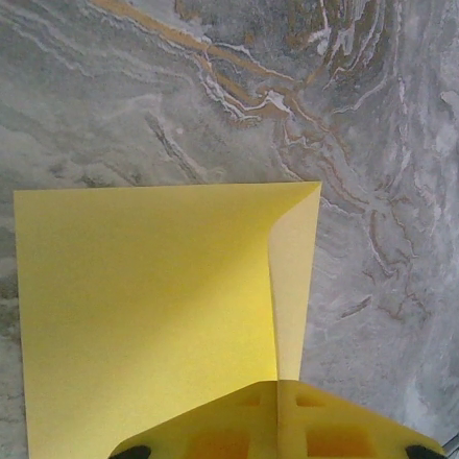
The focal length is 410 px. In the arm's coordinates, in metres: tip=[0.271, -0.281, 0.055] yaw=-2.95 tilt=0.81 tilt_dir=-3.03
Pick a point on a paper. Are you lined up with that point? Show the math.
Paper: pixel (156, 291)
Where the gripper would land, going straight down: (181, 331)
Error right in the picture ≈ -0.005 m
Error up in the picture ≈ 0.016 m
Picture right, in the arm's axes = (cos(yaw), sin(yaw)) = (cos(-2.95), sin(-2.95)) = (-0.982, -0.190)
Picture up, in the arm's axes = (-sin(yaw), cos(yaw)) = (0.190, -0.982)
Move = error right × picture right + error up × picture up = -0.005 × (-0.982, -0.190) + 0.016 × (0.190, -0.982) = (0.008, -0.015) m
New position = tip + move = (0.271, -0.281) + (0.008, -0.015) = (0.279, -0.296) m
Distance to move = √(0.008² + (-0.015)²) = 0.017 m
Lined up (within 0.02 m)? 0.017 < 0.02, so yes
